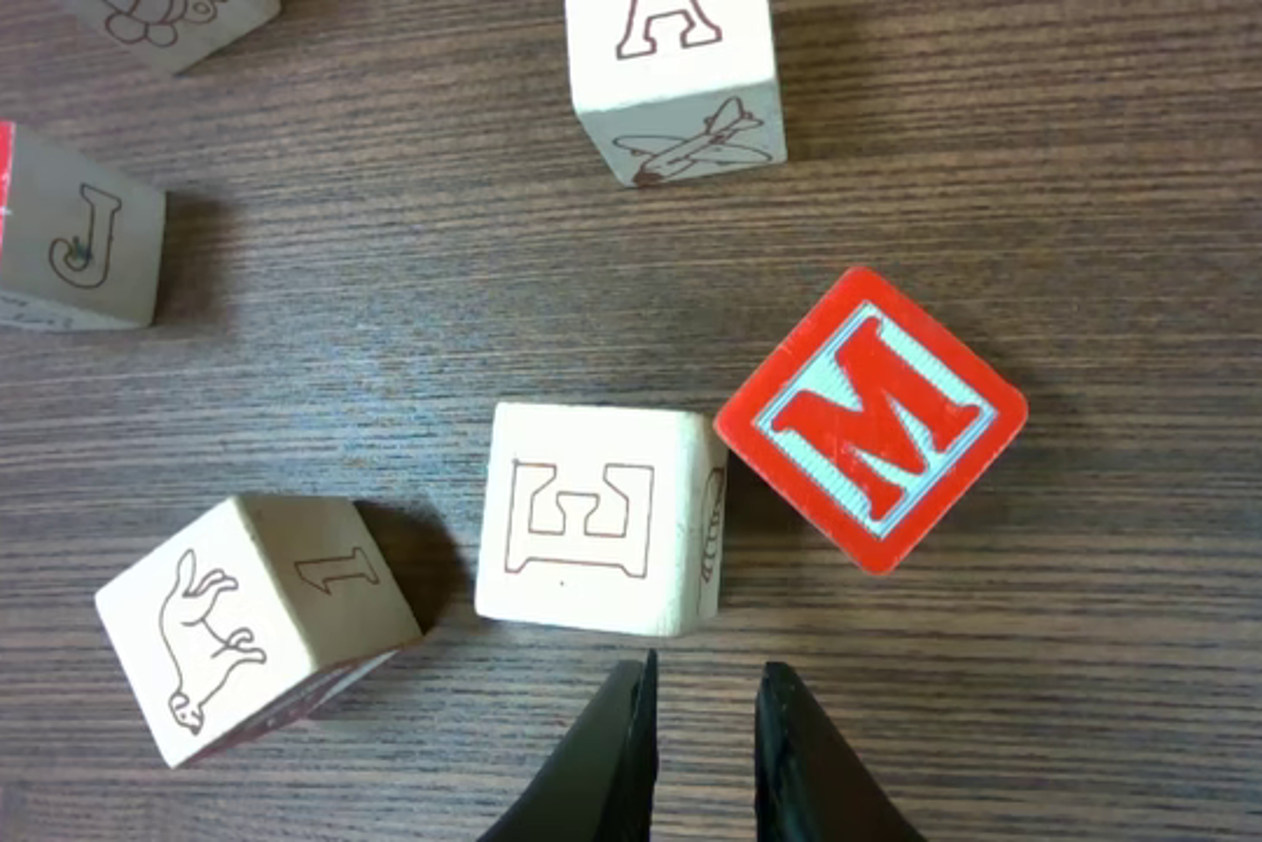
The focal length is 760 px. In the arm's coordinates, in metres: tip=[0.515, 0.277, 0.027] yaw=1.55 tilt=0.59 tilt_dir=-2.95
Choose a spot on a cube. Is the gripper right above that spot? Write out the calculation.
Cube: at (253, 618)
Spot straight below the gripper: (734, 653)
Gap right in the image ≈ -0.067 m
Gap up in the image ≈ 0.008 m
Image right, in the arm's axes = (cos(yaw), sin(yaw)) = (cos(1.55), sin(1.55)) = (0.021, 1.000)
Image up, in the arm's axes = (-sin(yaw), cos(yaw)) = (-1.000, 0.021)
Move = gap right * image right + gap up * image up = -0.067 * (0.021, 1.000) + 0.008 * (-1.000, 0.021) = (-0.009, -0.067) m
Target = tip + move = (0.515, 0.277) + (-0.009, -0.067) = (0.506, 0.210) m
Distance to move = sqrt((-0.009)^2 + (-0.067)^2) = 0.068 m
Lined up (within 0.02 m)? 0.068 >= 0.02, so no
